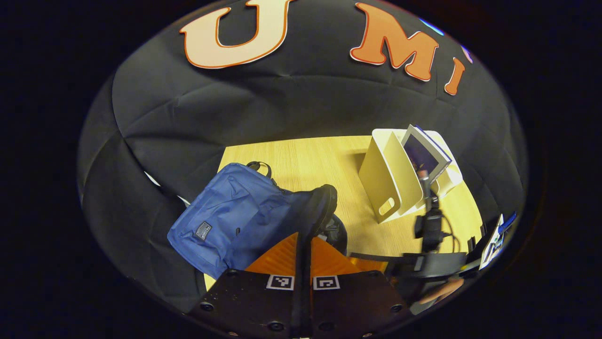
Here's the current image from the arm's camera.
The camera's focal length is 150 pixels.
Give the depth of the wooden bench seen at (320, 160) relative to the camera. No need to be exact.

~57 centimeters

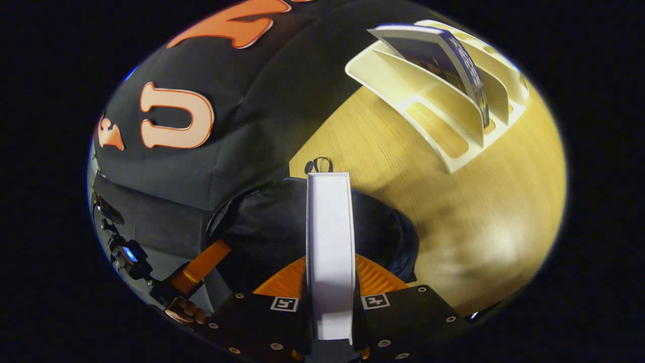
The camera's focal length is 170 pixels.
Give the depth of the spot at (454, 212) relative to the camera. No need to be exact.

~23 centimeters

